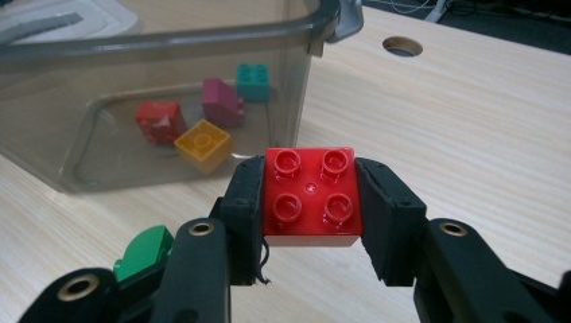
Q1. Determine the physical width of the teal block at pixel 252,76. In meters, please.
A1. approx. 0.018 m

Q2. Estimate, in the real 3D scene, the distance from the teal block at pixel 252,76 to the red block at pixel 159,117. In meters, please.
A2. approx. 0.061 m

